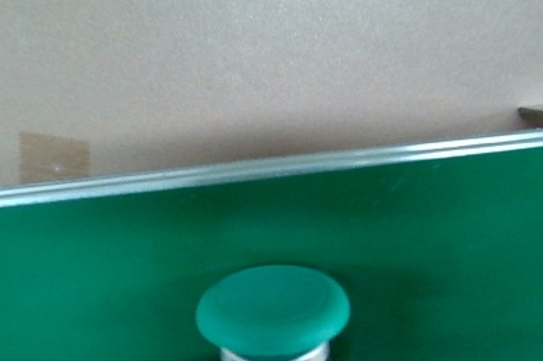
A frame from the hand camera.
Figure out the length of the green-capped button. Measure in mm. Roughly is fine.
About 41 mm.
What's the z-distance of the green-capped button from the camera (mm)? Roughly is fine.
It's about 143 mm away.
